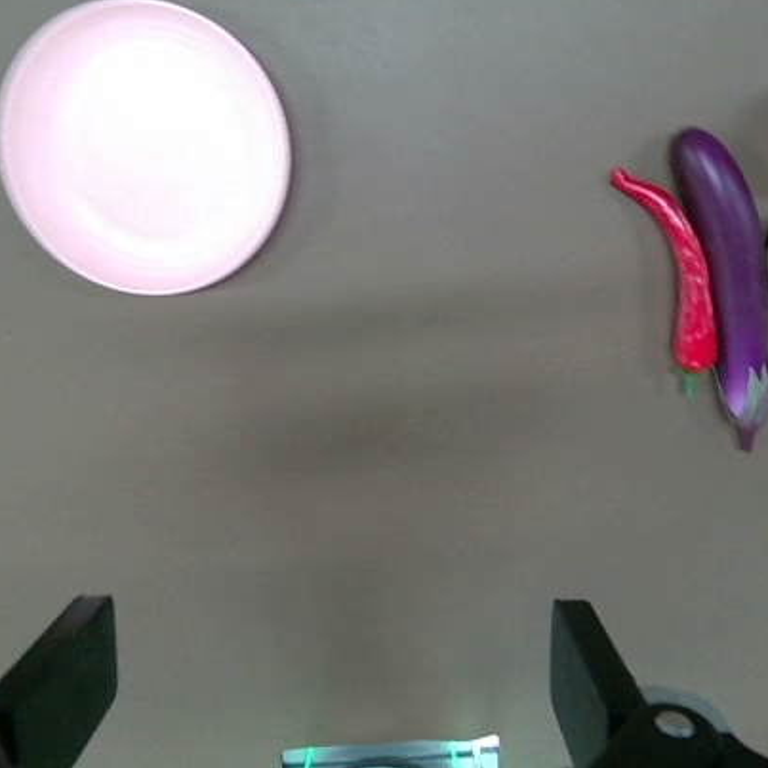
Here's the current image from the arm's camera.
- Left or right of the gripper: the chili @ (685,263)?
= right
- Left or right of the gripper: the pink plate @ (143,141)?
= left
- Let me know the depth of the chili @ (685,263). I need it in mm. Just the number.
= 528
